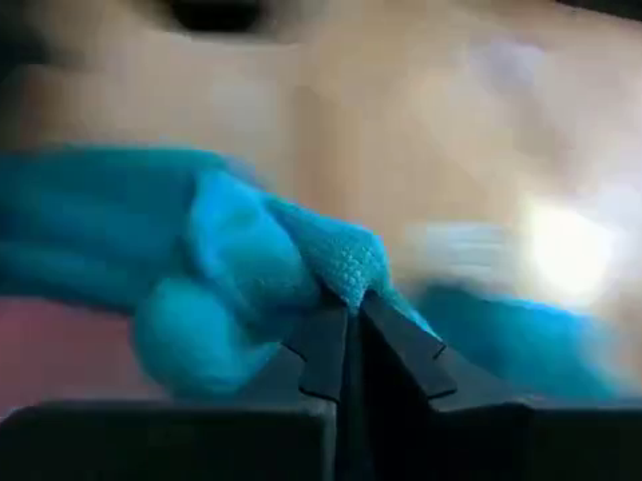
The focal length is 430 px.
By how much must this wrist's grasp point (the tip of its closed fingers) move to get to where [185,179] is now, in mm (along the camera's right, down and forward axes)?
(-48, -36, 12)

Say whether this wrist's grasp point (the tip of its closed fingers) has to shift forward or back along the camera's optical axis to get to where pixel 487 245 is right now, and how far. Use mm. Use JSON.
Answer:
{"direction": "forward", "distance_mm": 32}

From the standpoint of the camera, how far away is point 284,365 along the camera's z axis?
0.222 feet

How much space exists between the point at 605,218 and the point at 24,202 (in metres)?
0.188

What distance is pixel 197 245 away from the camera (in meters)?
0.107

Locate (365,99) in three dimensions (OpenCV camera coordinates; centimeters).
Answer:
(1.7, -5.4, 16.8)

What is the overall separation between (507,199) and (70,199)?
0.139 m

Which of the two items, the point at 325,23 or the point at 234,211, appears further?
the point at 325,23

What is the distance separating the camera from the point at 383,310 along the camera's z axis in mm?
92

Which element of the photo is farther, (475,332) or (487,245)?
(487,245)

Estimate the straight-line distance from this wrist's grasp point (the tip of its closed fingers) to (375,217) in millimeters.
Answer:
39

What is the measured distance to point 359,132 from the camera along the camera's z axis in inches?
6.19

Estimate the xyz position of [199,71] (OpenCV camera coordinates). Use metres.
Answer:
(-0.044, -0.062, 0.158)

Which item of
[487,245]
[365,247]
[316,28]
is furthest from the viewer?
[316,28]

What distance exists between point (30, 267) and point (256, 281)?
0.058 meters

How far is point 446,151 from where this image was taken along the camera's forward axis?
16.1 cm

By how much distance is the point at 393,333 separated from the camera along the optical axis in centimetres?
8.0

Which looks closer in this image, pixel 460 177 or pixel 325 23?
pixel 460 177

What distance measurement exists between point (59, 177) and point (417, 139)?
11.8 cm

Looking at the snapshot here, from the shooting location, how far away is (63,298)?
4.21 inches

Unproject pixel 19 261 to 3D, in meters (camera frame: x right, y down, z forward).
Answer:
(-0.076, 0.005, 0.108)

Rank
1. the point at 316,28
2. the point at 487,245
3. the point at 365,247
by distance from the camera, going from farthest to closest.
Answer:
the point at 316,28 > the point at 487,245 > the point at 365,247

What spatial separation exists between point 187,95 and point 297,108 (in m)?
0.038

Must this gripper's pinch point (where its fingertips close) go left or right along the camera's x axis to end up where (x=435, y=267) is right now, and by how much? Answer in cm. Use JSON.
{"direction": "right", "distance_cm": 2.5}

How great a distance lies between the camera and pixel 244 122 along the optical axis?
149 millimetres

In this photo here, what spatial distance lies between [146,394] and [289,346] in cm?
4.3

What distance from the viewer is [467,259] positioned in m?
0.136
